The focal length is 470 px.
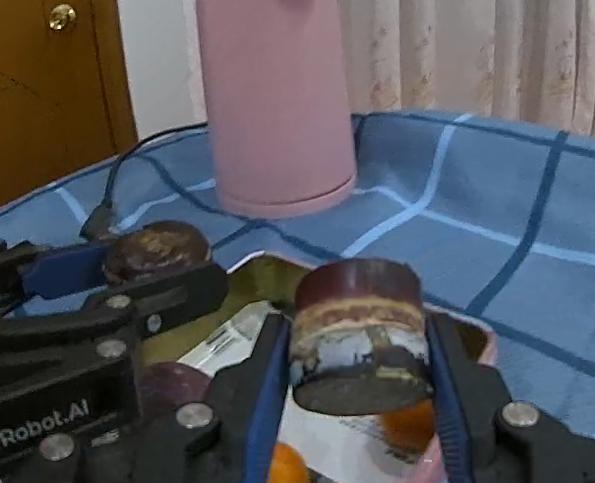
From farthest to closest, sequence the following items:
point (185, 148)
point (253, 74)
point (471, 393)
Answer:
point (185, 148) > point (253, 74) > point (471, 393)

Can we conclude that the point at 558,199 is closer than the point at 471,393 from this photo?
No

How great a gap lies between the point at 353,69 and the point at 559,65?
0.65 metres

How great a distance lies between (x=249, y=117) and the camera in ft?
1.23

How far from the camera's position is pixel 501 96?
1.22m

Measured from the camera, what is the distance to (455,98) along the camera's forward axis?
1.19m

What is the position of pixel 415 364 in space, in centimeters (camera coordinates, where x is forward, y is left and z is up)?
(9.6, -2.5, -2.7)

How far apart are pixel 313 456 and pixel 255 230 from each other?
221 millimetres

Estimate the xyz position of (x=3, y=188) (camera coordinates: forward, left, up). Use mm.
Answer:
(965, 720, 114)

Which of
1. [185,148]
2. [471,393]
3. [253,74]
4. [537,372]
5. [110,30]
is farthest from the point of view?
[110,30]

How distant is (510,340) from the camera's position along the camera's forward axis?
25.1 centimetres

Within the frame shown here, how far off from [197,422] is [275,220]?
1.081ft

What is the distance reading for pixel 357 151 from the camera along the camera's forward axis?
1.573 ft

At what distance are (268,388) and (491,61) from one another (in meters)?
1.27

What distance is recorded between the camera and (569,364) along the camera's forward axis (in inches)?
8.87

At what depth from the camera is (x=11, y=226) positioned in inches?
15.66

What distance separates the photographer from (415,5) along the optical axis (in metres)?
1.02

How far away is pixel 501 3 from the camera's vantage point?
107.1 centimetres

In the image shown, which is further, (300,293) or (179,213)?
(179,213)

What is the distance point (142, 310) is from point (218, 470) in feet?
0.23

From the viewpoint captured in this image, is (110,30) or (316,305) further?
(110,30)

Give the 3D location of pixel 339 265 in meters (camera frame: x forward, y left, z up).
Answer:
(0.115, -0.010, -0.006)

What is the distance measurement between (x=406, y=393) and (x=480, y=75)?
4.088ft
